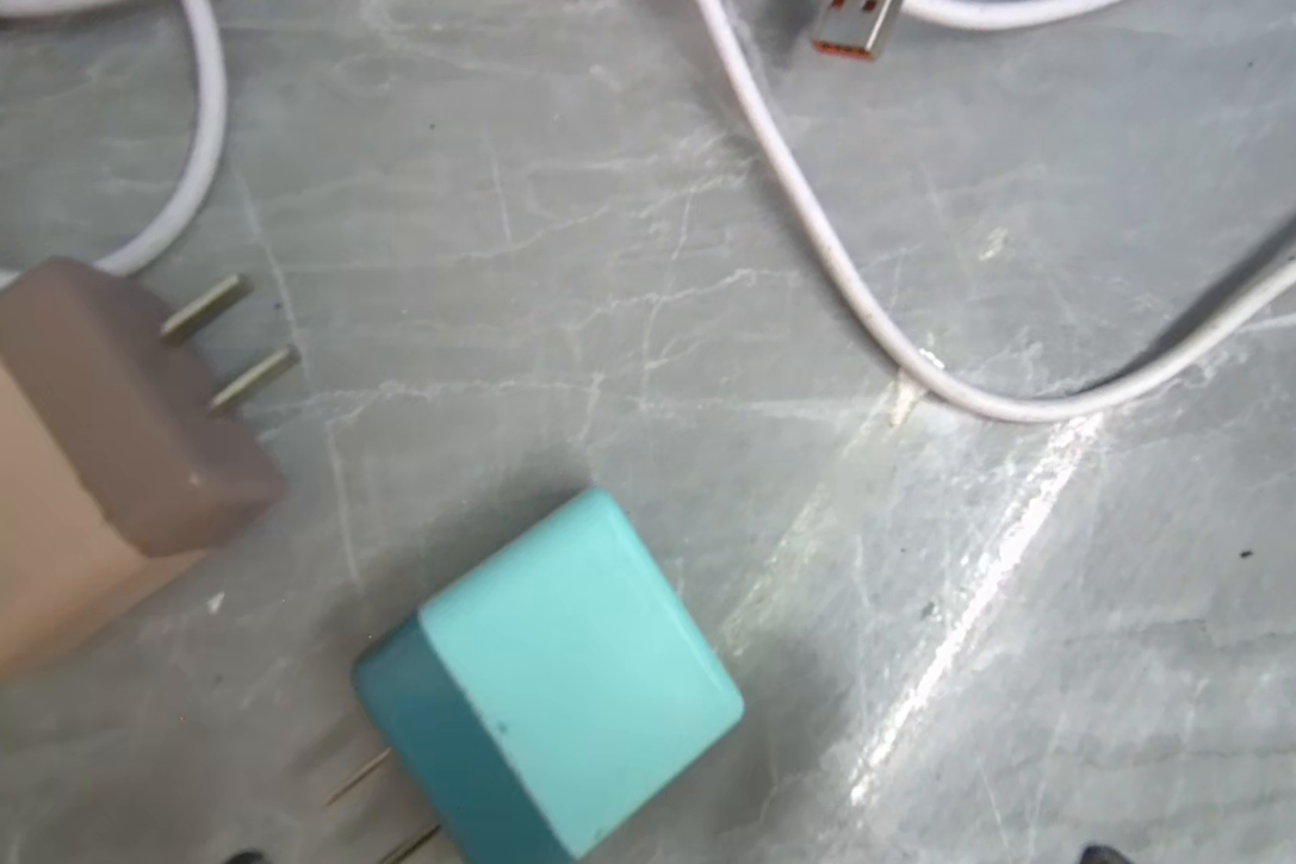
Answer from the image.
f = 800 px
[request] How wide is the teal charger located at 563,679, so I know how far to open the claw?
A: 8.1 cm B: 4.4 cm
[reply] B
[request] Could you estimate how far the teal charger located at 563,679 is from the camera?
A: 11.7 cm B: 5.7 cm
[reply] A
